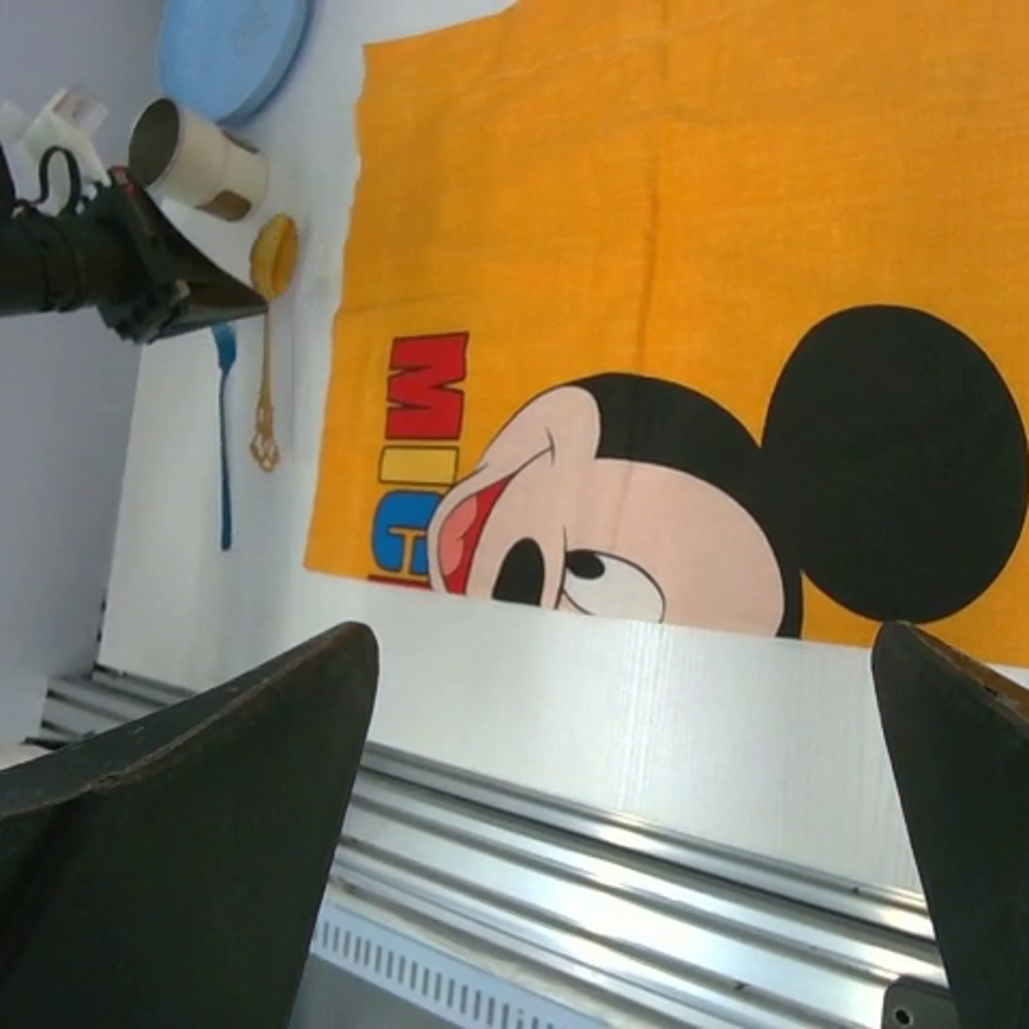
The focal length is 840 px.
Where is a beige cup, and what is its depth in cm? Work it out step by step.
Location: (194, 155)
Opposite edges: (177, 201), (218, 128)
Size in the image = √((218 - 177)² + (201 - 128)²) = 84 px
Real size ≈ 6.8 cm
Depth = focal length × real size / size in the image = 840 × 6.8 / 84 = 68.0 cm
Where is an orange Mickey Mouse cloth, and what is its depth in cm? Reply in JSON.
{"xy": [772, 215], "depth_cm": 46.9}
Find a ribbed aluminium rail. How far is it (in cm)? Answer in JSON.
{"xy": [665, 858], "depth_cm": 46.9}
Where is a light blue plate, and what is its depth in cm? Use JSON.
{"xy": [236, 48], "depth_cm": 75.5}
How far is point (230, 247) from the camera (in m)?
0.732
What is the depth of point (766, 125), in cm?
47.6
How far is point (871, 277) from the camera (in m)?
0.438
